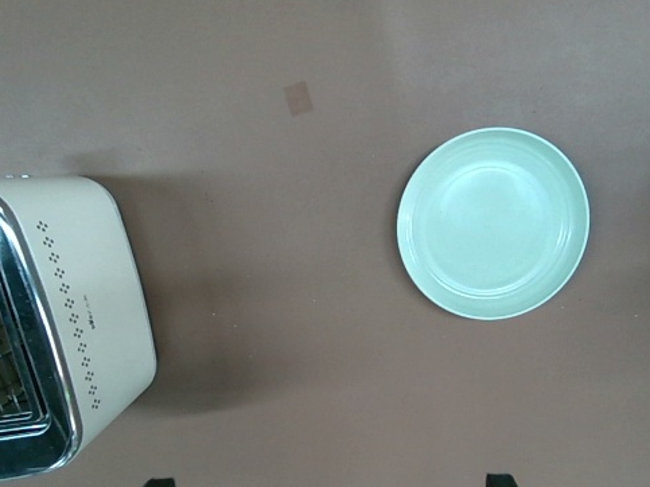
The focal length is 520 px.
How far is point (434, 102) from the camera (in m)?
0.533
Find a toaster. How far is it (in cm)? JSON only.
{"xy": [45, 345], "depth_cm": 40.9}
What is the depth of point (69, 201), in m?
0.466
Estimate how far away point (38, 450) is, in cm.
43.1
